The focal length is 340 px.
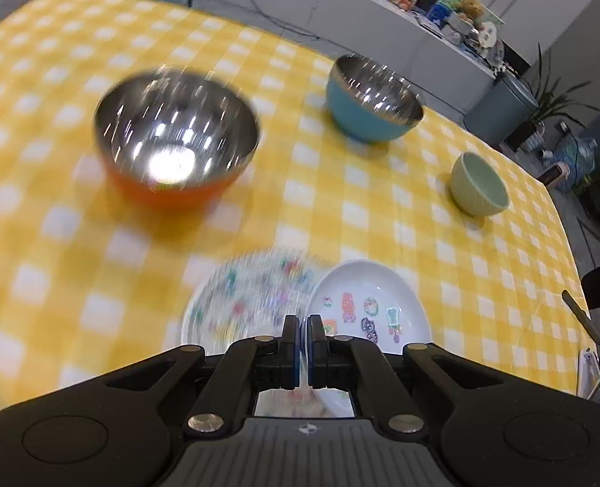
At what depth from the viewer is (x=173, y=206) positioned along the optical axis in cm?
22.5

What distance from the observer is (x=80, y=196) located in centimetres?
23.4

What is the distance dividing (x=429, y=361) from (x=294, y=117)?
352mm

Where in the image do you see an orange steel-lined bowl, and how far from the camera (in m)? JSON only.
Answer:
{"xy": [174, 138], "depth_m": 0.250}

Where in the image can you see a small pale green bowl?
[478,184]

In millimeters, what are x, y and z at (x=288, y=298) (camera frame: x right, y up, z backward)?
(-8, -41, -251)

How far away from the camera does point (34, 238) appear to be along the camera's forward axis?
202mm

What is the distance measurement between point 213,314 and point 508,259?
0.42 meters

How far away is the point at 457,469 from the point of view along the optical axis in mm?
44

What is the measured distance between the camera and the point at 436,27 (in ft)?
4.72

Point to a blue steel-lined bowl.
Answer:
(371, 97)

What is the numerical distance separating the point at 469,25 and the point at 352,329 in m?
1.87

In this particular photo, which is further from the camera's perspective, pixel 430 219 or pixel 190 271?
pixel 430 219

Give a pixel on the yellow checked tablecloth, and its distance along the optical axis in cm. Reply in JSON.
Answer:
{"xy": [31, 212], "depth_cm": 20.9}

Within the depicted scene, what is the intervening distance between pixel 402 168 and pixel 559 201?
84.90 inches

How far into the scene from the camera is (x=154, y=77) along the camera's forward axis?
235 mm

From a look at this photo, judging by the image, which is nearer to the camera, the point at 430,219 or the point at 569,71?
the point at 430,219

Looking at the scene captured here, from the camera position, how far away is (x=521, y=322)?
14.93 inches

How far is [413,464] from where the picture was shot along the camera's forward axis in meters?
0.05

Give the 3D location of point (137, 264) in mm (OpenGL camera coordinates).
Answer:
(-119, -16, -231)

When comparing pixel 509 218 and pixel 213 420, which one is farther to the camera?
pixel 509 218
